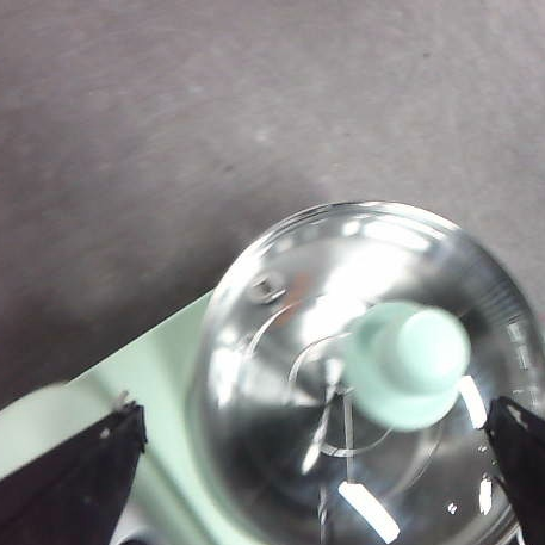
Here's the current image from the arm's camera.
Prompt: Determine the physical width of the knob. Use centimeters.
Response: 4.5 cm

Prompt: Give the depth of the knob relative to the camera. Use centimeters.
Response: 18.7 cm

